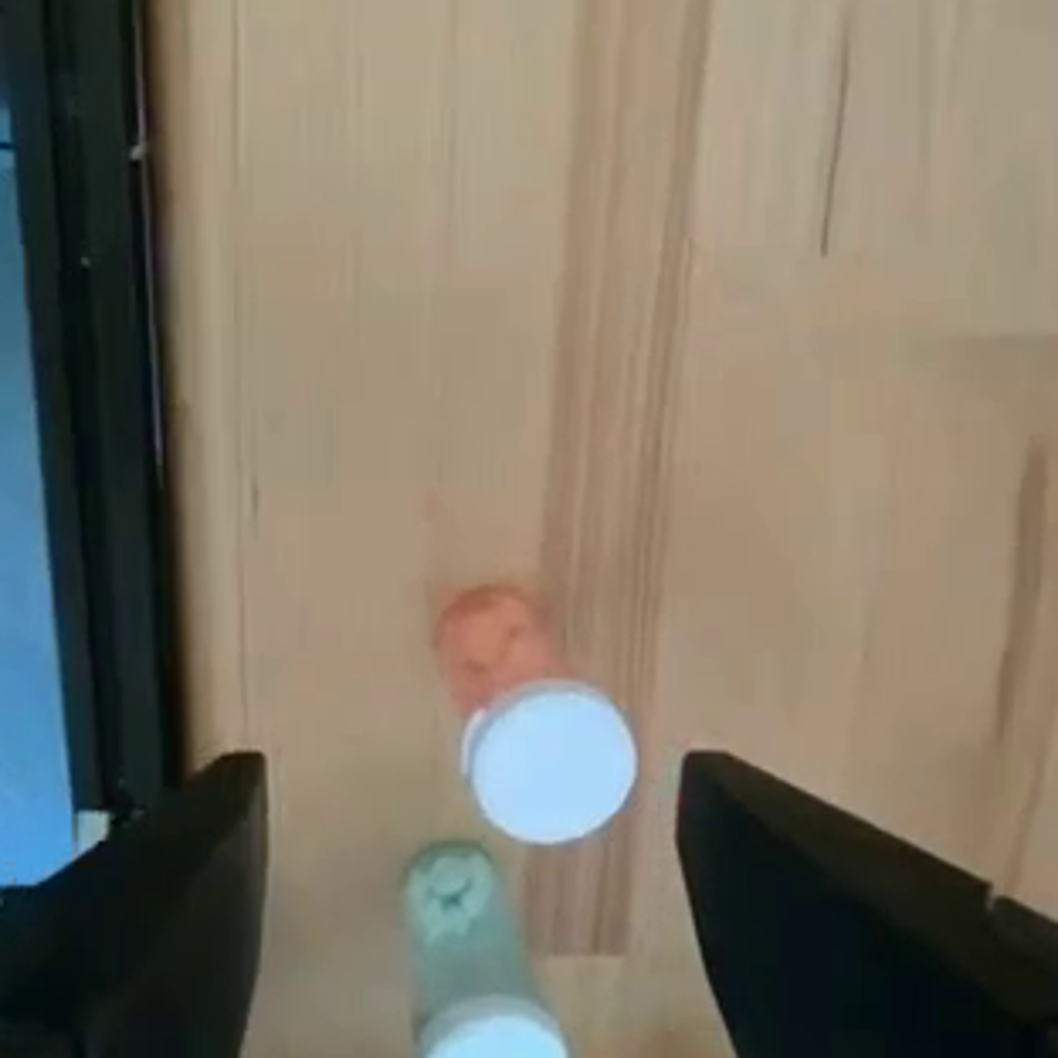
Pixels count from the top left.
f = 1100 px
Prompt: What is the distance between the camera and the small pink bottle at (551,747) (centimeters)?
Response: about 17.0 centimeters

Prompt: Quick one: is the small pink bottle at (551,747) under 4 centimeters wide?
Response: yes

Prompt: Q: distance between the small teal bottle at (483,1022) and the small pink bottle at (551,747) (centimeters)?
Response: about 5.3 centimeters

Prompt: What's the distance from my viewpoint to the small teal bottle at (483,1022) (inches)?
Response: about 7.4 inches

